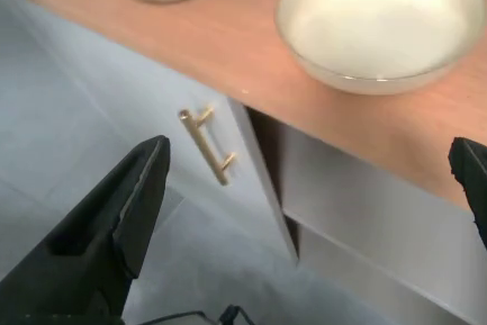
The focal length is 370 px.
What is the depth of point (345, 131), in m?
0.221
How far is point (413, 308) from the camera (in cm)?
72.7
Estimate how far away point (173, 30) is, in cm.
28.5
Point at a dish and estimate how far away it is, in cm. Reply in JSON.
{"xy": [379, 19], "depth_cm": 27.3}
